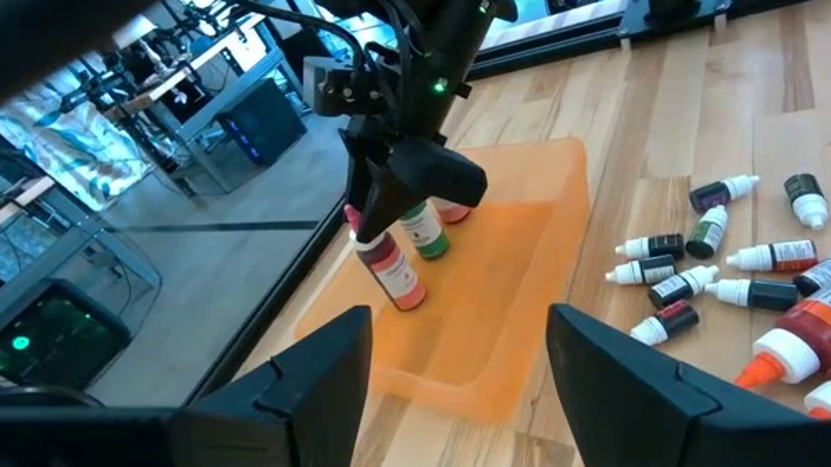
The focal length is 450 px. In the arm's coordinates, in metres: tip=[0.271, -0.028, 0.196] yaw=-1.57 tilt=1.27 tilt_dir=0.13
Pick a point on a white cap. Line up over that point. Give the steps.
White cap: at (777, 342)
Going straight down, the gripper lands: below the image
Gap right in the image ≈ 0.129 m
Gap up in the image ≈ 0.084 m
Image right, in the arm's axes = (cos(yaw), sin(yaw)) = (cos(-1.57), sin(-1.57)) = (0.001, -1.000)
Image up, in the arm's axes = (-sin(yaw), cos(yaw)) = (1.000, 0.001)
Move = gap right × image right + gap up × image up = 0.129 × (0.001, -1.000) + 0.084 × (1.000, 0.001) = (0.084, -0.129) m
Target = tip + move = (0.271, -0.028) + (0.084, -0.129) = (0.355, -0.157) m
Distance to move = √(0.084² + (-0.129)²) = 0.154 m
Lined up to begin with (within 0.02 m)? 0.154 ≥ 0.02, so no
